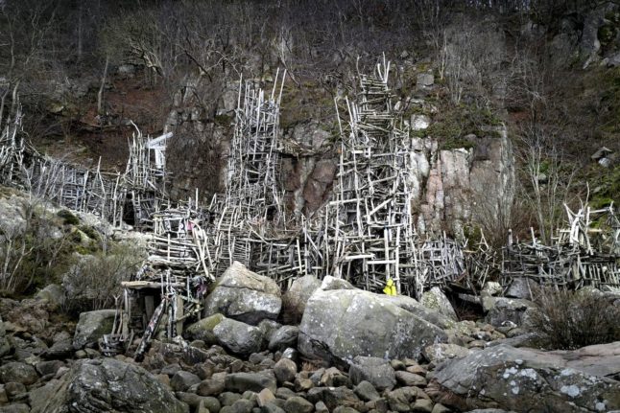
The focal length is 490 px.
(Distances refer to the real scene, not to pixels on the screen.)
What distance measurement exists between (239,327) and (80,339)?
3249 mm

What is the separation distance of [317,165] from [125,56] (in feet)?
76.9

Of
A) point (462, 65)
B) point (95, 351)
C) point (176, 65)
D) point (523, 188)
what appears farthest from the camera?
point (176, 65)

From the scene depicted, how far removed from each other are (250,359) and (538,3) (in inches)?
1340

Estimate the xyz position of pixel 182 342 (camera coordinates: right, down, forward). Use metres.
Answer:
(-2.44, 2.62, 9.39)

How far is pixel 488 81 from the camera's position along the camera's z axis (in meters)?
29.0

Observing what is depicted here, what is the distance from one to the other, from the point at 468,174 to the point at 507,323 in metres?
12.5

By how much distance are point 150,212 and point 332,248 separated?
14593mm

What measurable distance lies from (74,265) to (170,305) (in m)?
4.52

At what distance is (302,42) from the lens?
35.0 metres

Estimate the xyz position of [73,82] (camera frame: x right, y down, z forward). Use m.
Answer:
(-18.57, -9.72, 38.38)

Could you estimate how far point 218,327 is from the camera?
387 inches

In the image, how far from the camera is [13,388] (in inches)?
281

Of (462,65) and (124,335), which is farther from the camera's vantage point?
(462,65)

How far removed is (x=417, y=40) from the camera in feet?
110

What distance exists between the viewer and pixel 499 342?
8766 mm

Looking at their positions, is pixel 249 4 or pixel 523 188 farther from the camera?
pixel 249 4

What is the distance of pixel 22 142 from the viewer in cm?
2084

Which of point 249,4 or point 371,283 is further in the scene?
point 249,4

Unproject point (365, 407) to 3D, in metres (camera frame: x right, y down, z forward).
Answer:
(0.69, 2.54, 6.16)

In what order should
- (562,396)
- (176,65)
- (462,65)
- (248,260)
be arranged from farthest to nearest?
(176,65), (462,65), (248,260), (562,396)

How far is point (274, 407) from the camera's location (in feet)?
19.6

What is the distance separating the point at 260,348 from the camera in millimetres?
9648
